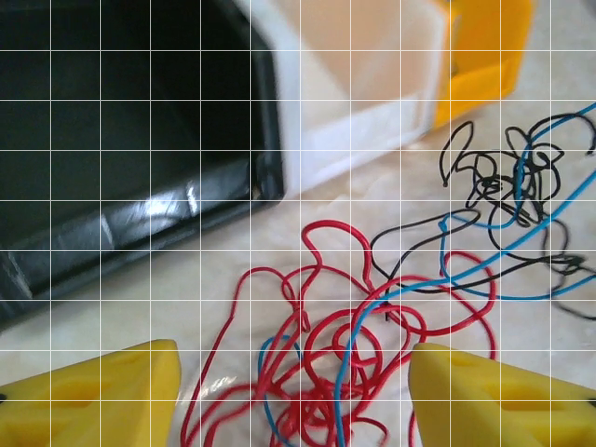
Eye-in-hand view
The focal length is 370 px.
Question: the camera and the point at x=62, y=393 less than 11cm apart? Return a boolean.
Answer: True

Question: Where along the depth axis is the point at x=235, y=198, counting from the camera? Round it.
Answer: 16cm

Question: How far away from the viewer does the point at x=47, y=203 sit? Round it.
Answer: 16cm

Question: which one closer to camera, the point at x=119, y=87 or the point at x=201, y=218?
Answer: The point at x=201, y=218

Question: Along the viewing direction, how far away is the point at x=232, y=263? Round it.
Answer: 18cm

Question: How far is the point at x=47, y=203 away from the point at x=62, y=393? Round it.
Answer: 12cm

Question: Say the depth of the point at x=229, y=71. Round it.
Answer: 15cm

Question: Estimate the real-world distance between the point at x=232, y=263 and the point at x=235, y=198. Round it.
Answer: 4cm

